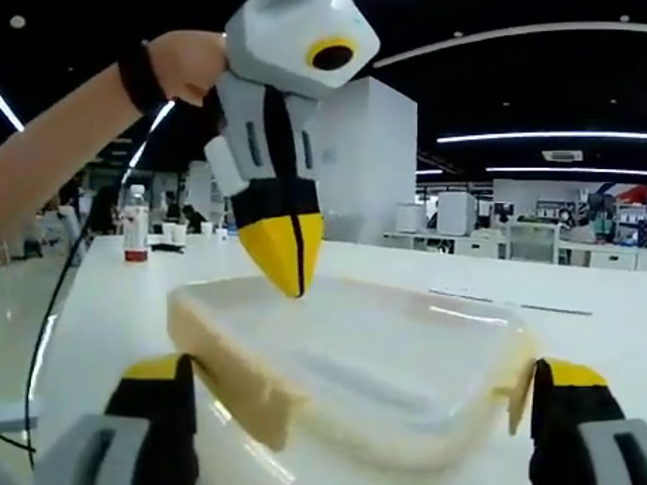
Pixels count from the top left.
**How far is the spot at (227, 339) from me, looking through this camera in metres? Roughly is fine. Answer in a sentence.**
The picture puts the spot at (227, 339) at a depth of 0.1 m.

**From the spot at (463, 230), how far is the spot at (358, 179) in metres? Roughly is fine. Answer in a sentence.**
The segment joining the spot at (463, 230) and the spot at (358, 179) has a length of 1.4 m.

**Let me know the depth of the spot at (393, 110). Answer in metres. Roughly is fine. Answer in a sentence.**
From where the picture was taken, the spot at (393, 110) is about 3.5 m away.

